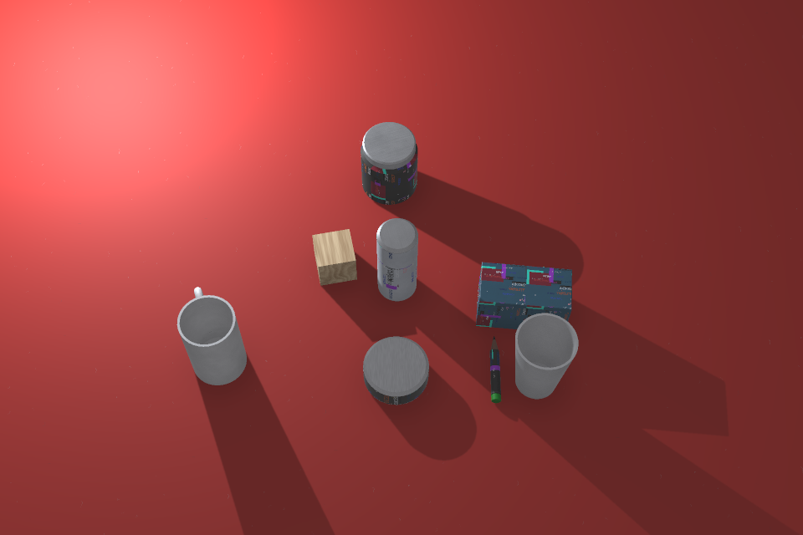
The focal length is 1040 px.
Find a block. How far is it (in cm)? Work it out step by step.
Location: (335, 257)
Endpoints: (331, 232), (339, 282)
Apparent span = √((339 − 331)² + (282 − 232)²) = 51 px
Physical span ≈ 6.9 cm
Distance = focal length × physical span / apparent span = 1040 × 6.9 / 51 = 140.7 cm
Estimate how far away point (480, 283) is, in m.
1.36
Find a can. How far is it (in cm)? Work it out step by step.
Location: (396, 258)
Endpoints: (377, 259), (416, 259)
Apparent span = 416 − 377 = 39 px
Physical span ≈ 5.1 cm
Distance = focal length × physical span / apparent span = 1040 × 5.1 / 39 = 136.0 cm
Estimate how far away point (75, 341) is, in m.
1.39
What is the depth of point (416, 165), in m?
1.46
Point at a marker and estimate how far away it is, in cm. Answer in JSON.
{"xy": [495, 373], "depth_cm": 135.4}
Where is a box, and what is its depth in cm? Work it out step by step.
Location: (521, 293)
Endpoints: (477, 293), (571, 301)
Apparent span = √((571 − 477)² + (301 − 293)²) = 94 px
Physical span ≈ 12.1 cm
Distance = focal length × physical span / apparent span = 1040 × 12.1 / 94 = 133.9 cm
